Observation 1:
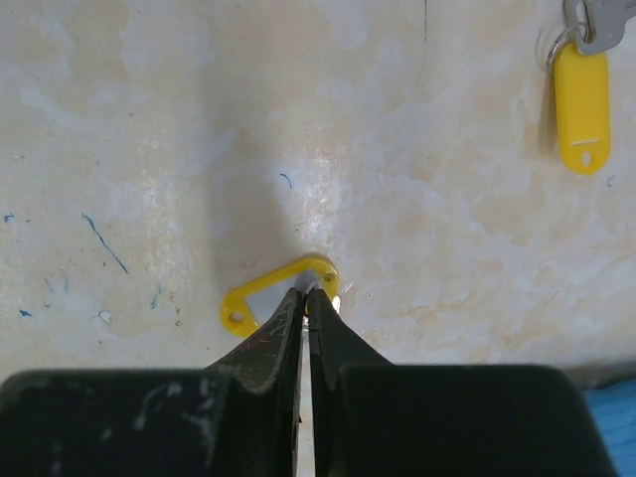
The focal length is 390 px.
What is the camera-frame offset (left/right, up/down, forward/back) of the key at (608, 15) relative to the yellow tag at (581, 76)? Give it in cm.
right 0.8cm, up 2.1cm, back 0.2cm
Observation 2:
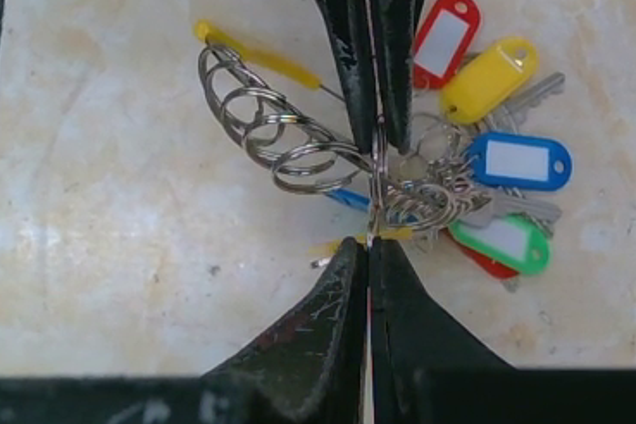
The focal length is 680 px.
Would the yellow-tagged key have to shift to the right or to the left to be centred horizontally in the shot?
left
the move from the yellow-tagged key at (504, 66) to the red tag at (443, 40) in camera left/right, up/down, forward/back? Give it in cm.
left 2.4cm, up 1.3cm, forward 1.2cm
